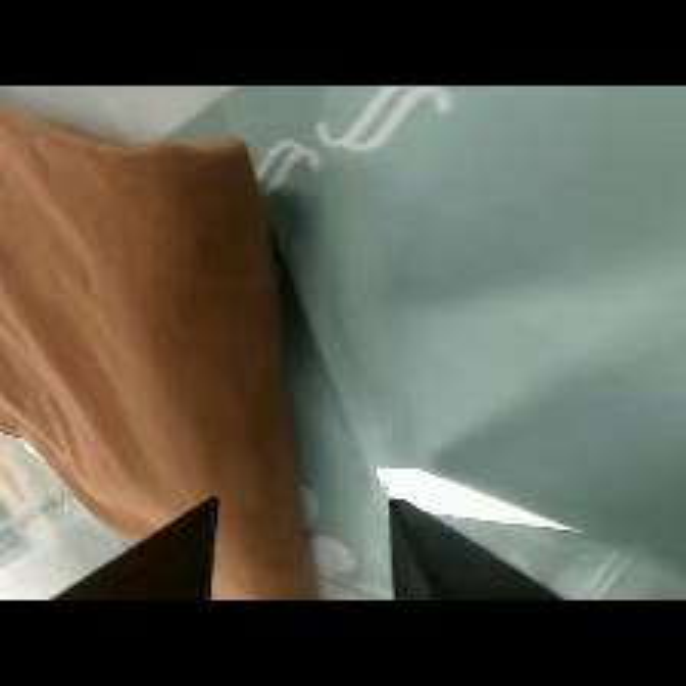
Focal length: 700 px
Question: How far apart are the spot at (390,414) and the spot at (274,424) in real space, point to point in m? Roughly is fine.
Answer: 0.04

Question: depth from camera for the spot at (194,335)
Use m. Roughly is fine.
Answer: 0.18

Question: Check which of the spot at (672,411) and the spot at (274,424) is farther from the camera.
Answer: spot at (274,424)

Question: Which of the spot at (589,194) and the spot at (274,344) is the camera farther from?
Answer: spot at (274,344)

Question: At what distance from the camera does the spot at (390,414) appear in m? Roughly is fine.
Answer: 0.17

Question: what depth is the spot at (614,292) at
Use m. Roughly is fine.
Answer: 0.12

